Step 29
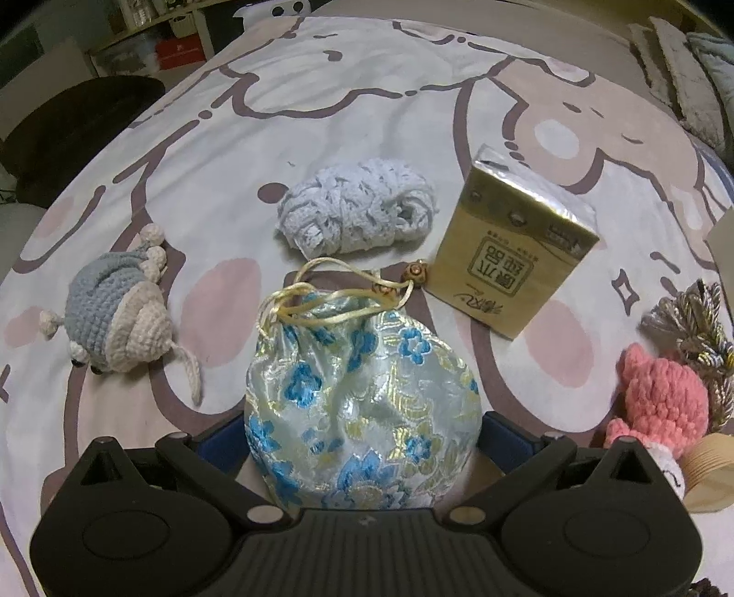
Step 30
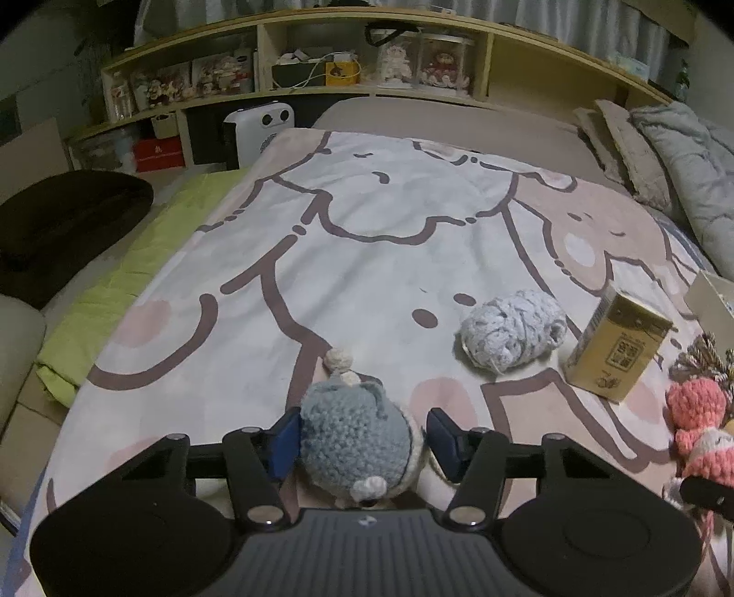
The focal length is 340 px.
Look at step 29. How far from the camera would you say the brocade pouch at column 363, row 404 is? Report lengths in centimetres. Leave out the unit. 11.7
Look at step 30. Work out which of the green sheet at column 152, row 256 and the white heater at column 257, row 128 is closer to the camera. green sheet
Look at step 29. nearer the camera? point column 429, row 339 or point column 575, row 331 point column 429, row 339
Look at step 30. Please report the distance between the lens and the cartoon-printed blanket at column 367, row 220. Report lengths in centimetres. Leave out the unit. 32.7
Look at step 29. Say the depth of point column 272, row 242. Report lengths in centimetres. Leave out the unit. 17.9
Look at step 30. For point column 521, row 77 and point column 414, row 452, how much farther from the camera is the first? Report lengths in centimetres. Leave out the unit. 78.5
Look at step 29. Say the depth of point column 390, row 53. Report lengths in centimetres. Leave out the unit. 29.7
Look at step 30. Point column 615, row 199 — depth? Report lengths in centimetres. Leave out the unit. 46.2
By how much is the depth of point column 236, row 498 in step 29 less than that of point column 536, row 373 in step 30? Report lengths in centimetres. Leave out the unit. 15.1
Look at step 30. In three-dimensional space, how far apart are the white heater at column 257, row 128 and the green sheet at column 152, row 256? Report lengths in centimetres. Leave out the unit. 55.4
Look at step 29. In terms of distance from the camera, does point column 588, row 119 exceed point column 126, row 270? Yep
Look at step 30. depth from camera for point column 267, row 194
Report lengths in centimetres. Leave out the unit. 35.0
